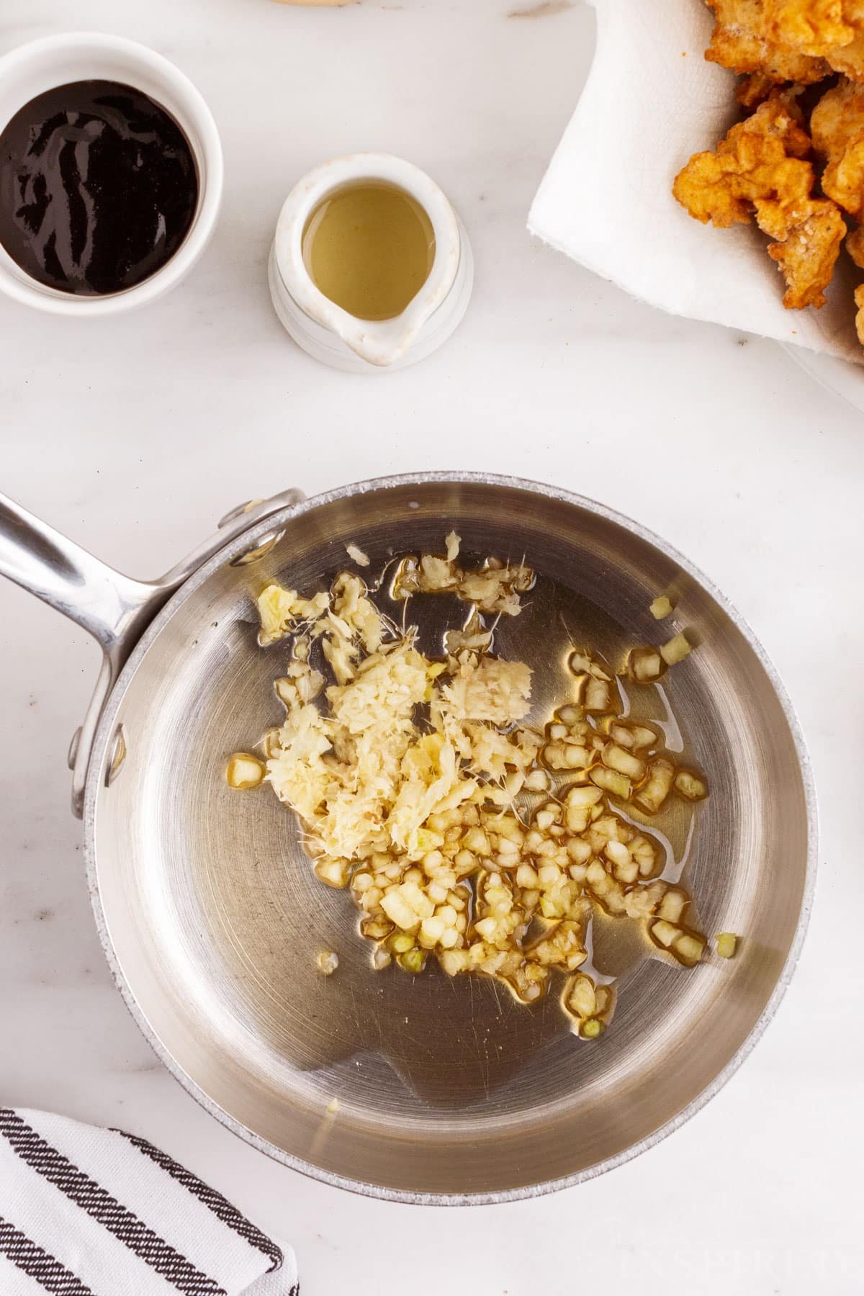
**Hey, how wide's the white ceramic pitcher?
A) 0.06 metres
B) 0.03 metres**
A

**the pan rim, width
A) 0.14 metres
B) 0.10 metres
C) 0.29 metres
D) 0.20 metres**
D

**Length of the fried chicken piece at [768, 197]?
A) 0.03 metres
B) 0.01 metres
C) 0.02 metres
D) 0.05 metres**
D

